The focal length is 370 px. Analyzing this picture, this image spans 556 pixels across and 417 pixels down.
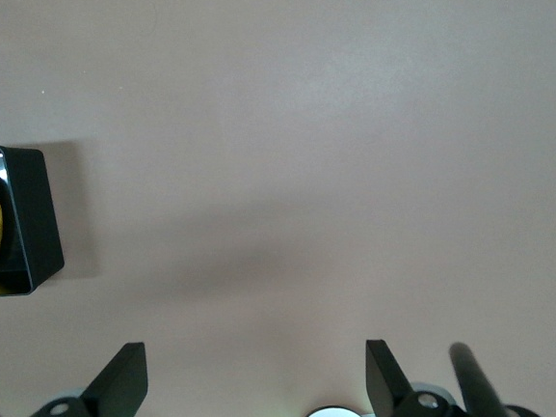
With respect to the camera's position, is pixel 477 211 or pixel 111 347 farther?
pixel 111 347

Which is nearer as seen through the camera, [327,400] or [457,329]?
[457,329]

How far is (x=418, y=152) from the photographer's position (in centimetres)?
62.7

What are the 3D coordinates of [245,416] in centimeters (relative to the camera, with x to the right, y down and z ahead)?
(-6.6, 42.0, 74.7)

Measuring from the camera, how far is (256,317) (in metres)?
0.702

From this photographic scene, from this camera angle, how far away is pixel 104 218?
68.1 cm

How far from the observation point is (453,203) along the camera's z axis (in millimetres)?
640

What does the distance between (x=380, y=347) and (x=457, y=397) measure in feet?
2.371

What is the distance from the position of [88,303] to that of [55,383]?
199 millimetres

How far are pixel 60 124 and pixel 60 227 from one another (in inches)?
7.38

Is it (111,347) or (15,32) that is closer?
(15,32)

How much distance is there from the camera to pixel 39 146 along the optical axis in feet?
2.166

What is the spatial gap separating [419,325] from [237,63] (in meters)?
0.568

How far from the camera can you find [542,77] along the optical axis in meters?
0.593

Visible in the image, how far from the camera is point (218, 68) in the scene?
2.029ft

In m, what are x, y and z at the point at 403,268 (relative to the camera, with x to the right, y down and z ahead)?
(0.225, 0.108, 0.668)

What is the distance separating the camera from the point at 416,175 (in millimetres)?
634

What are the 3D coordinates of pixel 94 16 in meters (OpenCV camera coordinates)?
(-0.302, -0.316, 0.613)

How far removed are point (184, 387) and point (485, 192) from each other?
674 millimetres

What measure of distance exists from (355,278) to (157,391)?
458 millimetres

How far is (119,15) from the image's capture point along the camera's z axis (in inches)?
24.05
